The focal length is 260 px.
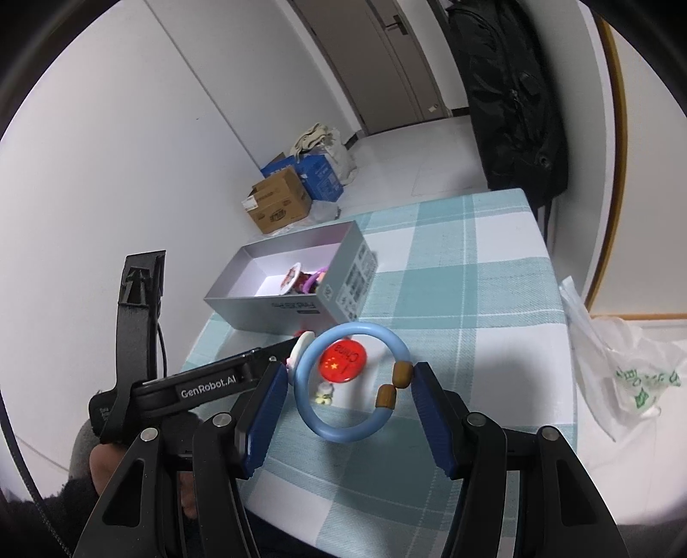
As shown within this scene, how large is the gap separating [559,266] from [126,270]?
721 mm

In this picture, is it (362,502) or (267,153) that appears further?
(267,153)

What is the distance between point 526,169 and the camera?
0.330m

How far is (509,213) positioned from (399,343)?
0.225 meters

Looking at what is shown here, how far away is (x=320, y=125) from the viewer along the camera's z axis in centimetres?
126.4

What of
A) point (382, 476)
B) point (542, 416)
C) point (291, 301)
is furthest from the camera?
point (291, 301)

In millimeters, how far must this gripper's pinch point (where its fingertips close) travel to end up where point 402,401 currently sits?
67

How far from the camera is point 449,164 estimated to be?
1241 millimetres

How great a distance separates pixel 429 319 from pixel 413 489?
132 millimetres

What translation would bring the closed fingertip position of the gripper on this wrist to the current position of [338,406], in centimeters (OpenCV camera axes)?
(-1.0, 4.7, 6.3)

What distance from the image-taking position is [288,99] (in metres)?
1.436

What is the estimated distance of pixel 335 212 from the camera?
1264mm

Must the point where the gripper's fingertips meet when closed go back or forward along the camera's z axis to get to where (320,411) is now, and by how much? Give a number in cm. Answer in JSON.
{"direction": "forward", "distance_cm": 6.5}

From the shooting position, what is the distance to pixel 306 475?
0.161m

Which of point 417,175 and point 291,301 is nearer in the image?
point 291,301

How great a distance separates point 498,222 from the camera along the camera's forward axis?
242 millimetres

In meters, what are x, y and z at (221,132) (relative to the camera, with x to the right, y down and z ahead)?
(-0.651, -0.839, 1.032)

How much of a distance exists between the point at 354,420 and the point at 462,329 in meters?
0.106

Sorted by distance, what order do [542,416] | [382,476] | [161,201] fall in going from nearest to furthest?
1. [542,416]
2. [382,476]
3. [161,201]

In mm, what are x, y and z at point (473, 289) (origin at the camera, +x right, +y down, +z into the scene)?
(105, -8, 207)

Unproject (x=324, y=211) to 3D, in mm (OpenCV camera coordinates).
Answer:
(-123, -415, 1224)

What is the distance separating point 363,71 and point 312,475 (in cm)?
263.0

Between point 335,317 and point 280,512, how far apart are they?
0.165m

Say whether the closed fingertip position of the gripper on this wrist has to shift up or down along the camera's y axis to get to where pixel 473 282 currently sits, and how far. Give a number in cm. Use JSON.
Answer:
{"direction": "up", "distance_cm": 5.0}

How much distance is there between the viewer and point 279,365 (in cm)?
10.7

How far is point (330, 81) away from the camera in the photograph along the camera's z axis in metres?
1.819

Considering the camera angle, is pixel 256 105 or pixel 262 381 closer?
pixel 262 381
